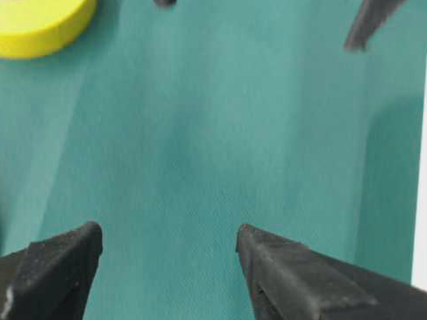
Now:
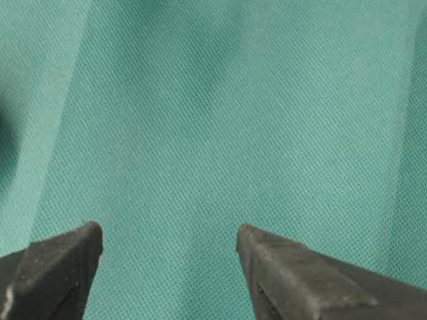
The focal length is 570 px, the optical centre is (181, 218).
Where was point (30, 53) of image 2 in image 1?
[15, 161]
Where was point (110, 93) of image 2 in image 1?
[86, 195]
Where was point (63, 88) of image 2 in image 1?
[44, 192]
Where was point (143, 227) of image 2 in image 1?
[113, 317]
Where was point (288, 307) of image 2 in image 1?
on the gripper
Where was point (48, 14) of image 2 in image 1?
[32, 126]
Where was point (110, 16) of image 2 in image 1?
[87, 127]
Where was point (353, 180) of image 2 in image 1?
hidden
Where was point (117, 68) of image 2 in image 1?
[92, 173]
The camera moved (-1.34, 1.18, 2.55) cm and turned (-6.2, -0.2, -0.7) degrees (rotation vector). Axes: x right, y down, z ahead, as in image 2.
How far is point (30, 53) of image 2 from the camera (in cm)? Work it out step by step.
Same point in image 1: (15, 161)
Lens distortion: small
With the camera's turn undone = (15, 161) rotated by (6.2, 0.2, 0.7) degrees = (15, 96)
Shift in y = 96 − 53 = 43 px
Pixels from centre = 96 − 218 = -122 px
Depth = (focal length × move down − pixels from centre × move ahead) / shift = (570 × 1.18 − (-122) × 2.55) / 43 = (672.6 − (-311.1)) / 43 = 983.7 / 43 = 22.9 cm
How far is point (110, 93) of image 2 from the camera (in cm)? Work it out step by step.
Same point in image 1: (86, 195)
Lens distortion: small
With the camera's turn undone = (86, 195) rotated by (6.2, 0.2, 0.7) degrees = (88, 132)
Shift in y = 132 − 93 = 39 px
Pixels from centre = 132 − 218 = -86 px
Depth = (focal length × move down − pixels from centre × move ahead) / shift = (570 × 1.18 − (-86) × 2.55) / 39 = (672.6 − (-219.3)) / 39 = 891.9 / 39 = 22.9 cm
